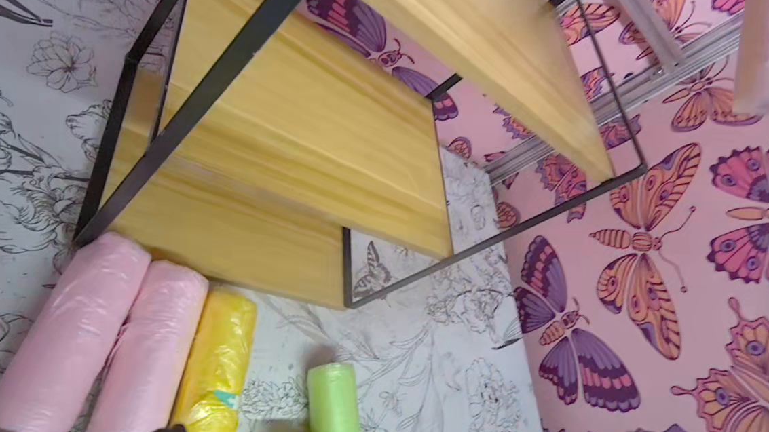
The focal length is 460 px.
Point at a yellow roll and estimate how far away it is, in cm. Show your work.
Pixel: (205, 411)
Endpoints: (182, 379), (241, 390)
Size in pixels = sqrt((241 - 182)**2 + (390 - 379)**2) = 60 px
Physical size ~ 4.8 cm
Distance = focal length * physical size / size in pixels = 460 * 4.8 / 60 = 36.8 cm
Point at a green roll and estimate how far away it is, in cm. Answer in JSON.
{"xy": [332, 380], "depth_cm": 47.0}
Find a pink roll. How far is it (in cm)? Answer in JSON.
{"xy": [38, 397], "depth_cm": 30.0}
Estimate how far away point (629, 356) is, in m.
0.751
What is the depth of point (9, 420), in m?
0.289
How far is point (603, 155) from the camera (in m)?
0.370
